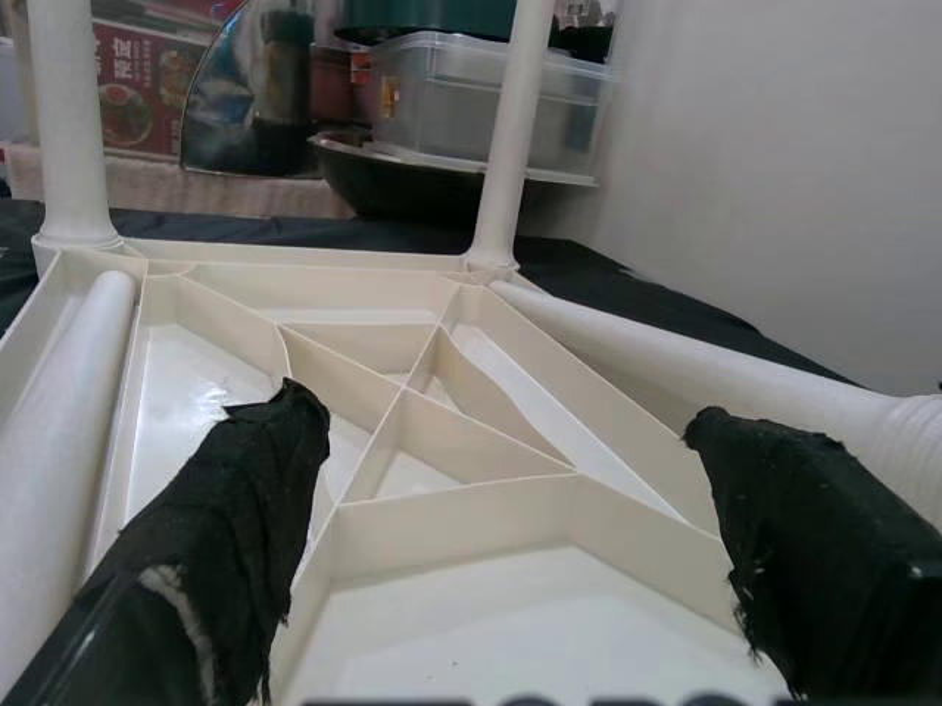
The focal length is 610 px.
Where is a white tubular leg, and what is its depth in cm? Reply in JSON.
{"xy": [492, 249], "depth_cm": 55.4}
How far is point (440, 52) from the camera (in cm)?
72.0
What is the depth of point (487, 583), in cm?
22.4
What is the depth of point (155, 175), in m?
0.98
